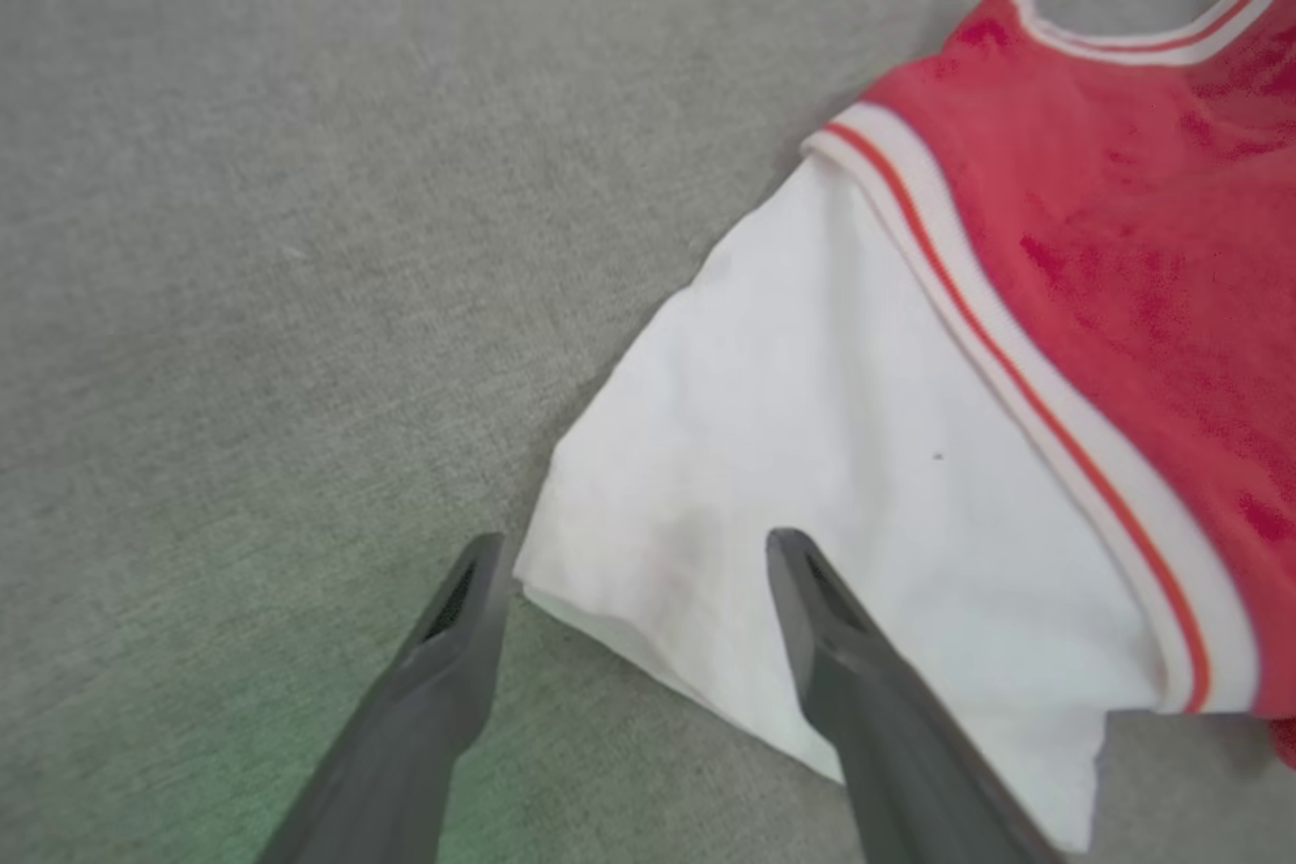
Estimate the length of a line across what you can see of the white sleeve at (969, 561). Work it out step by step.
Actual size: about 12.5 cm
Opposite edges: (629, 350), (1161, 680)
Apparent size = sqrt((1161 - 629)^2 + (680 - 350)^2) = 626 px
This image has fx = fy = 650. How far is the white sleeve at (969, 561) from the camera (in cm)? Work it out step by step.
Distance from the camera = focal length * actual size / apparent size = 650 * 12.5 / 626 = 13.0 cm
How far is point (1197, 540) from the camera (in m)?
0.125
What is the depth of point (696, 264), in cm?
14.3
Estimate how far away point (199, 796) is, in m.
0.097
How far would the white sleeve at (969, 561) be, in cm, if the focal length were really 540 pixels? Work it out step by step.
Distance from the camera = focal length * actual size / apparent size = 540 * 12.5 / 626 = 10.8 cm
